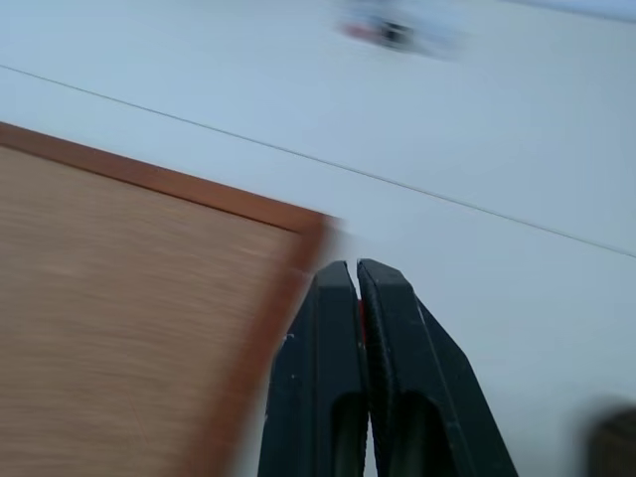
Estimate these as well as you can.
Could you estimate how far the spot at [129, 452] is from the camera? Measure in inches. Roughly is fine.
~6 in
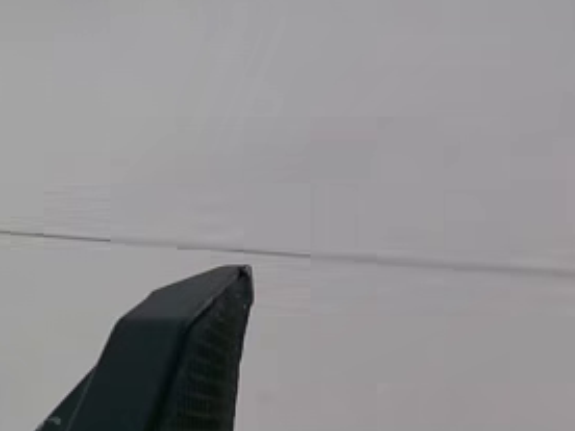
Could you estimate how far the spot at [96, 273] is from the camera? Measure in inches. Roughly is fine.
~10 in
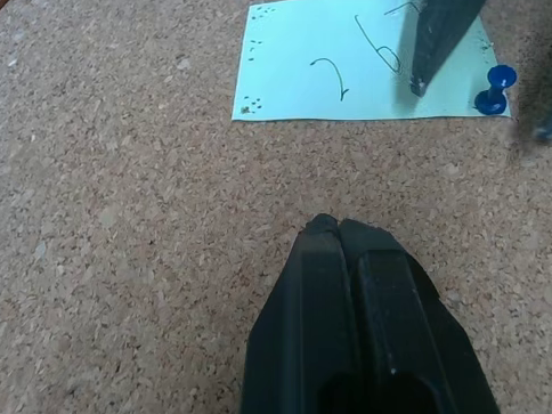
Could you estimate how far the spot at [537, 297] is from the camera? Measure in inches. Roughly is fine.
~4 in
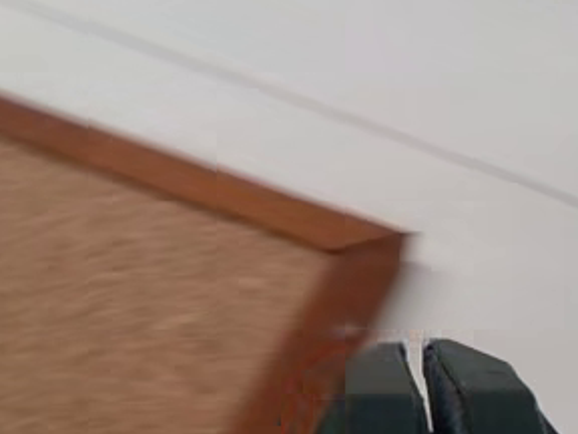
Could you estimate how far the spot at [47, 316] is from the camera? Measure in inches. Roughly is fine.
~8 in
